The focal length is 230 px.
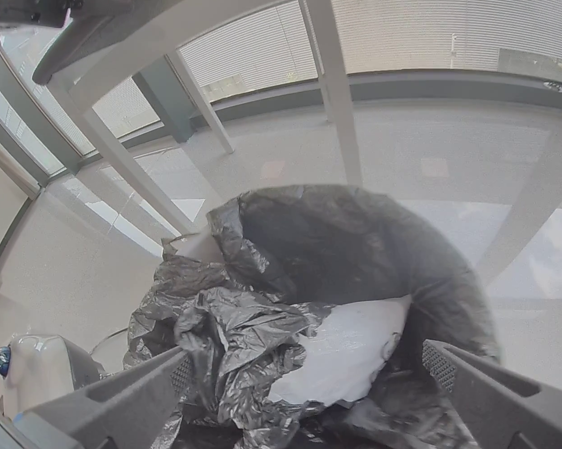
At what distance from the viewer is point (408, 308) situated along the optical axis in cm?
15.3

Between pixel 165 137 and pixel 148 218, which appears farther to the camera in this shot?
pixel 165 137

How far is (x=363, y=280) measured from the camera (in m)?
0.177

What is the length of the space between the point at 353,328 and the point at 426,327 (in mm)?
50

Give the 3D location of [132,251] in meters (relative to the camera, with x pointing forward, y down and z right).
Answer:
(0.645, 0.078, -0.450)

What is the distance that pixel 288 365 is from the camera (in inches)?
4.98

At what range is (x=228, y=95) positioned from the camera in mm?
872

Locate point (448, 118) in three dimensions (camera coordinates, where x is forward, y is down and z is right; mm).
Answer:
(490, -289, 436)

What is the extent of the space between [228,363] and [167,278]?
8.6 centimetres

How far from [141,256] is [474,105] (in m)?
1.047

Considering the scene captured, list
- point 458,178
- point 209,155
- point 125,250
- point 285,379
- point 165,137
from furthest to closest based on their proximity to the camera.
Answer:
point 165,137 → point 209,155 → point 125,250 → point 458,178 → point 285,379

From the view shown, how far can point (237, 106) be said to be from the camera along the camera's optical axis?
0.818 metres

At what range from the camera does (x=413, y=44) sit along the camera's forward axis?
514mm

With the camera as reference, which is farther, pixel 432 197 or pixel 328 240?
pixel 432 197

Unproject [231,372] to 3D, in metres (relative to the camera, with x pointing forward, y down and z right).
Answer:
(0.121, 0.085, -0.031)

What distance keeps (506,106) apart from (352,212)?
73.3cm

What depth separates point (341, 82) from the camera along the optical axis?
9.11 inches

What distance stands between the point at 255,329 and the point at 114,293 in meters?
0.643

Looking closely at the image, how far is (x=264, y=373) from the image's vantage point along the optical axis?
0.121 meters

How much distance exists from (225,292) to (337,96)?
0.239 metres

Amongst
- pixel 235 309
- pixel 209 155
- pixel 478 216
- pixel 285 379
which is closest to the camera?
pixel 285 379

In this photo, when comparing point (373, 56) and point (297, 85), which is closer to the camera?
point (373, 56)

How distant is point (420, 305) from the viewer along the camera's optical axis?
134 millimetres
